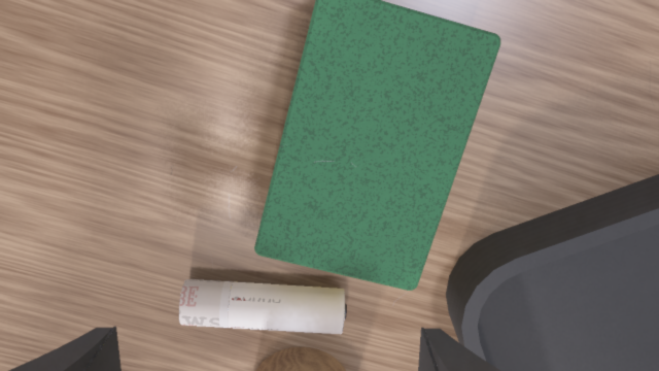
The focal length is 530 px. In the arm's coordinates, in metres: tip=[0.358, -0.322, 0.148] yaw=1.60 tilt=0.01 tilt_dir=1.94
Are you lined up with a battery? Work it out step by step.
Battery: pixel (263, 306)
Spot straight below the gripper: (286, 234)
Error right in the image ≈ -0.009 m
Error up in the image ≈ -0.024 m
Image right, in the arm's axes = (cos(yaw), sin(yaw)) = (cos(1.60), sin(1.60)) = (-0.029, 1.000)
Image up, in the arm's axes = (-sin(yaw), cos(yaw)) = (-1.000, -0.029)
Move = error right × image right + error up × image up = -0.009 × (-0.029, 1.000) + (-0.024) × (-1.000, -0.029) = (0.024, -0.008) m
New position = tip + move = (0.358, -0.322) + (0.024, -0.008) = (0.382, -0.330) m
Length of the move = √(0.024² + (-0.008)²) = 0.025 m
Lined up (within 0.02 m)? 0.025 ≥ 0.02, so no
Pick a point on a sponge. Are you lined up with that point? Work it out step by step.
Sponge: pixel (374, 139)
Spot straight below the gripper: (286, 234)
Error right in the image ≈ 0.030 m
Error up in the image ≈ 0.047 m
Image right, in the arm's axes = (cos(yaw), sin(yaw)) = (cos(1.60), sin(1.60)) = (-0.029, 1.000)
Image up, in the arm's axes = (-sin(yaw), cos(yaw)) = (-1.000, -0.029)
Move = error right × image right + error up × image up = 0.030 × (-0.029, 1.000) + 0.047 × (-1.000, -0.029) = (-0.048, 0.029) m
New position = tip + move = (0.358, -0.322) + (-0.048, 0.029) = (0.310, -0.293) m
Length of the move = √((-0.048)² + 0.029²) = 0.056 m
Lined up (within 0.02 m)? 0.056 ≥ 0.02, so no
